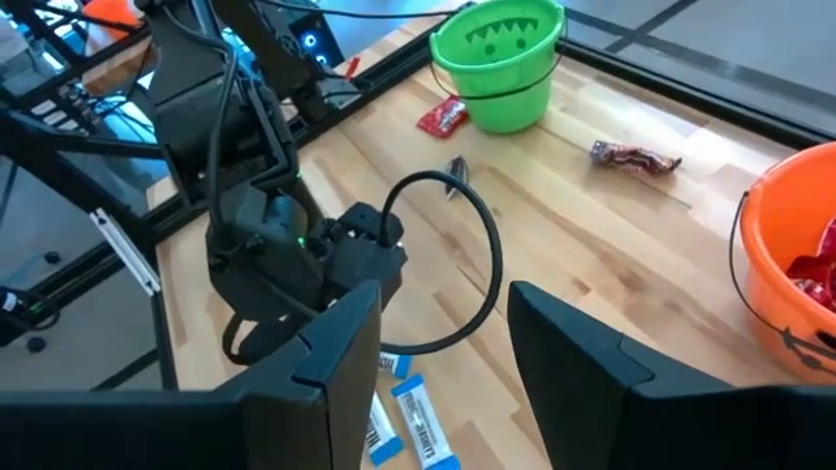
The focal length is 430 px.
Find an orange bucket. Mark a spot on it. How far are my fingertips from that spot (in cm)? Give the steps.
Where the fingertips would meet: at (457, 304), depth ~ 10.9 cm
Orange bucket: at (788, 214), depth ~ 32.4 cm
Forward = object depth - fingertip depth = 32.4 - 10.9 = 21.5 cm
Right of the fingertips ~ 27.6 cm
Down from the fingertips ~ -3.2 cm
Distance = sqrt(forward**2 + right**2 + down**2) = sqrt(21.5**2 + 27.6**2 + (-3.2)**2) = 35.1 cm
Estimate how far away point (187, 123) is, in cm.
27.4
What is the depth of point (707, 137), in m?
0.495
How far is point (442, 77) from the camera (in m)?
0.747
